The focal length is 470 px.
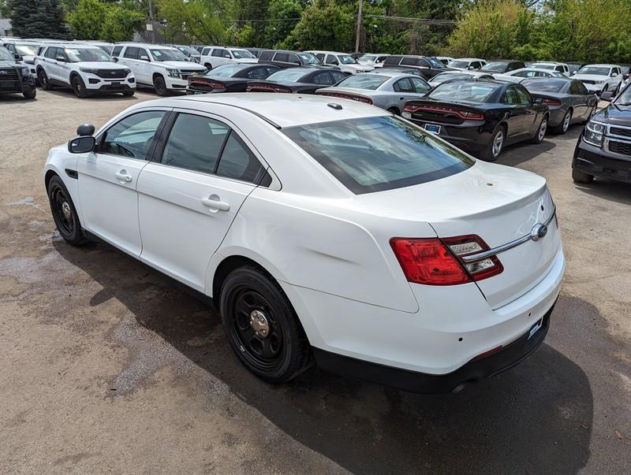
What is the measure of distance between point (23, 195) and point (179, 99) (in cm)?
418

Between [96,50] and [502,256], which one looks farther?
[96,50]

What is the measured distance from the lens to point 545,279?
8.79ft

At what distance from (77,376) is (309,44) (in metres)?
41.8

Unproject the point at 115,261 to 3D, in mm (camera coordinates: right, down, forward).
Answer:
(-1963, 232, 4656)

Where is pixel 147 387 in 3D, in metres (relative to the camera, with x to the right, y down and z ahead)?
(-1.04, 0.93, 2.93)

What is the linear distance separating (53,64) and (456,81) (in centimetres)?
1454

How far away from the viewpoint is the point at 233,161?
298cm

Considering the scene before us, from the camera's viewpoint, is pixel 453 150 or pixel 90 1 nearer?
pixel 453 150

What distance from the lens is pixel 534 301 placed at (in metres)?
2.48

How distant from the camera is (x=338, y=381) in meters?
3.04

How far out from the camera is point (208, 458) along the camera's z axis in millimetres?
2428

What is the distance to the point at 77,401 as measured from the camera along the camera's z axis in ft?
9.17

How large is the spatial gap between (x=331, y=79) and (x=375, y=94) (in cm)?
394

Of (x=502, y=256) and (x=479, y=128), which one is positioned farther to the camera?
(x=479, y=128)

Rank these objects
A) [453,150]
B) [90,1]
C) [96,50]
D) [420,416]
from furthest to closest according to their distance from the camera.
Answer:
[90,1] → [96,50] → [453,150] → [420,416]

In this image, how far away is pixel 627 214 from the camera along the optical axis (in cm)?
642

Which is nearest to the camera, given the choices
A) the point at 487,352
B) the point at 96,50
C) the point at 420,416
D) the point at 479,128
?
the point at 487,352

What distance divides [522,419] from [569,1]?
40.9 m

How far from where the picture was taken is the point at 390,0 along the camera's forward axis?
50094 millimetres

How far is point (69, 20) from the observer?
4453 cm

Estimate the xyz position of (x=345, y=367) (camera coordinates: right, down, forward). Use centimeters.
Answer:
(16, 67, 245)

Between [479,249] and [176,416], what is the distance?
1899 millimetres
